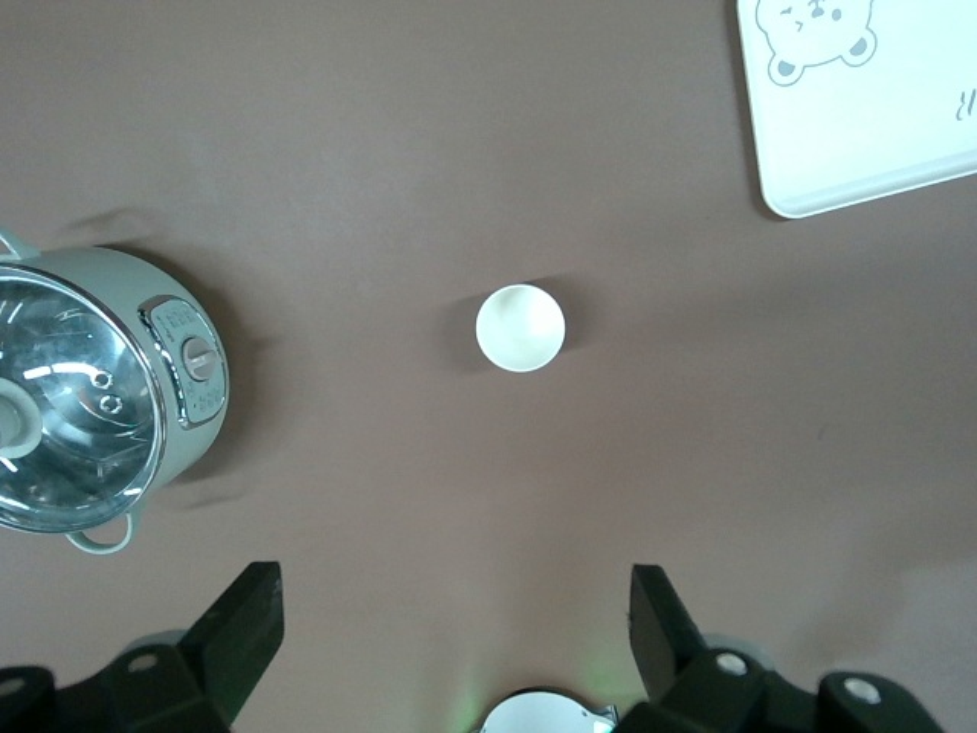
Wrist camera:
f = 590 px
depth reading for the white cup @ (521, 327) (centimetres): 57.2
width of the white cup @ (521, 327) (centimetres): 8.0
